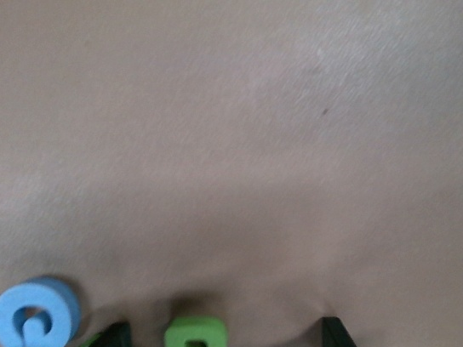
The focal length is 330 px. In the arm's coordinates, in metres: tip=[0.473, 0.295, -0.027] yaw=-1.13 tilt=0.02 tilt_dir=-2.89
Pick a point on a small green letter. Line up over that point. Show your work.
Small green letter: pixel (195, 340)
Spot straight below the gripper: (225, 325)
Offset right in the image: about -0.012 m
Offset up in the image: about 0.006 m, after correcting for the viewing angle (in raw pixels, the point is below the landing spot)
Image right, in the arm's axes = (cos(yaw), sin(yaw)) = (cos(-1.13), sin(-1.13)) = (0.427, -0.904)
Image up, in the arm's axes = (-sin(yaw), cos(yaw)) = (0.904, 0.427)
Move = offset right * image right + offset up * image up = -0.012 * (0.427, -0.904) + 0.006 * (0.904, 0.427) = (0.000, 0.013) m
Goal = tip + move = (0.473, 0.295) + (0.000, 0.013) = (0.473, 0.308) m
Length of the move = sqrt(0.000^2 + 0.013^2) = 0.013 m
Lined up to begin with (within 0.02 m)? 0.013 < 0.02, so yes
